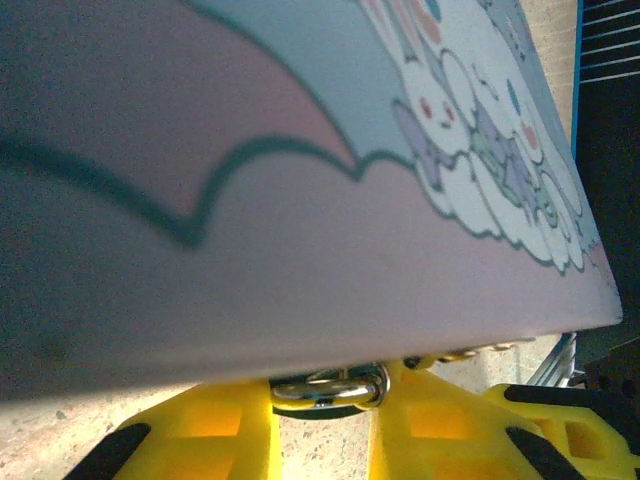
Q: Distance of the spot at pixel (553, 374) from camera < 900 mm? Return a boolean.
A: True
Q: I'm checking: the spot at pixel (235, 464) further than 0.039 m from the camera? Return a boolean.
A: True
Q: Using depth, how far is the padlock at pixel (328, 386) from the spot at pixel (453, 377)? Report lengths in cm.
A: 25.8 cm.
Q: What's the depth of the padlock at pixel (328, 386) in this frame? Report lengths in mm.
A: 73 mm.
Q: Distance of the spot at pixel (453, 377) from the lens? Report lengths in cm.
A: 29.7 cm.
